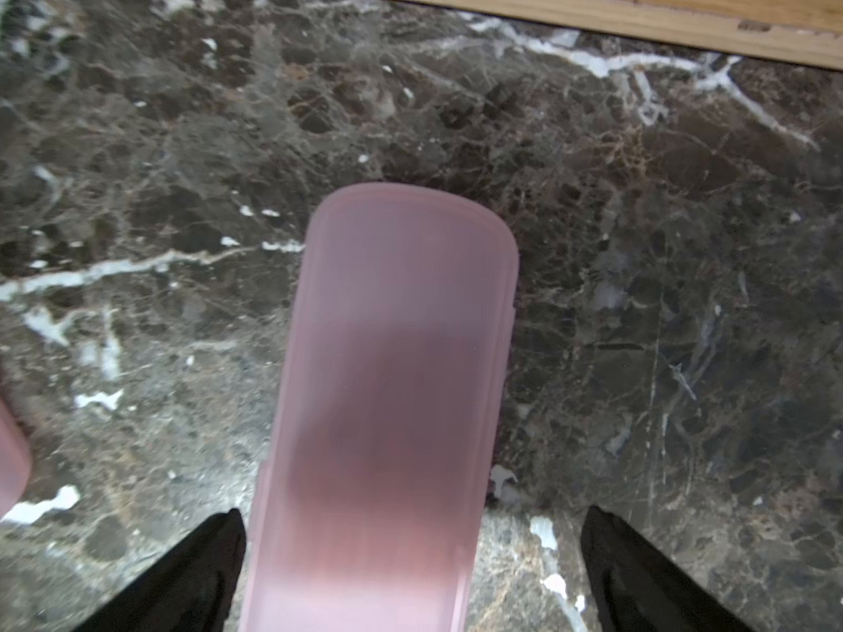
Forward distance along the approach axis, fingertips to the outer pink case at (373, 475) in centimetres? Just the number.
3.4
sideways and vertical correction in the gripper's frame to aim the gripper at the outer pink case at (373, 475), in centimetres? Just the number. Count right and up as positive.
[-1.4, -2.1]
